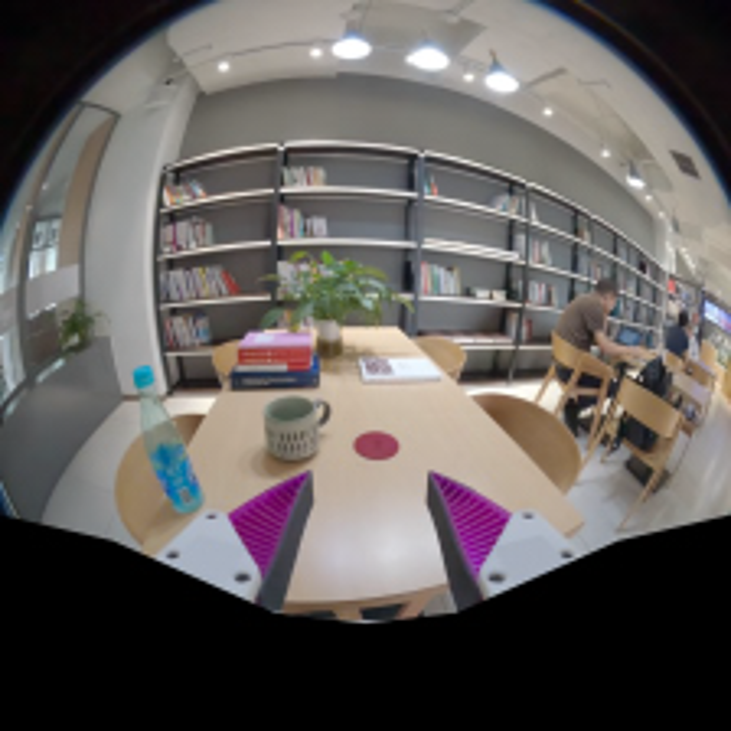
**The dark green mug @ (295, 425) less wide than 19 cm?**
Yes

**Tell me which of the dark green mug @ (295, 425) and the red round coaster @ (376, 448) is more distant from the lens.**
The red round coaster is the farther one.

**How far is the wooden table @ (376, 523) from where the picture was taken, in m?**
Looks like 0.362 m.

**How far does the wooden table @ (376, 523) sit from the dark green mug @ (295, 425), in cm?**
Looks like 20.4 cm.

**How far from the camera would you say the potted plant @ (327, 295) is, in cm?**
Somewhere near 86.3 cm.

